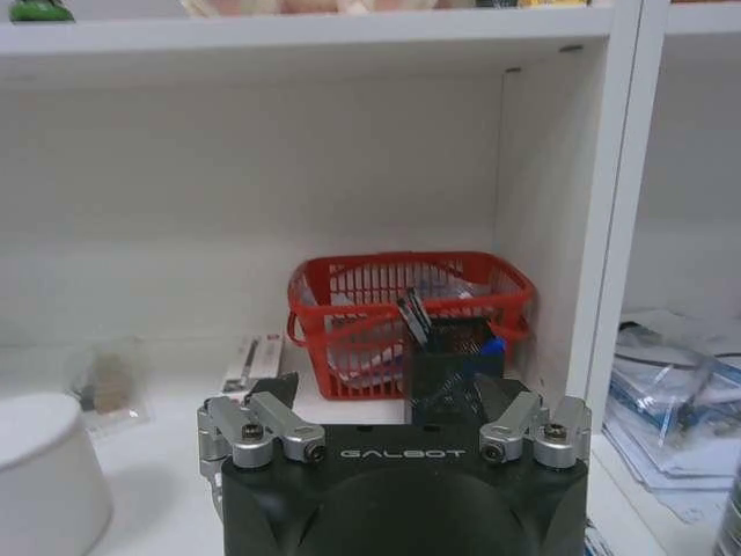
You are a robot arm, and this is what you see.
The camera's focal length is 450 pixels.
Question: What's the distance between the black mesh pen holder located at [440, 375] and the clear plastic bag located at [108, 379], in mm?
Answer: About 382 mm.

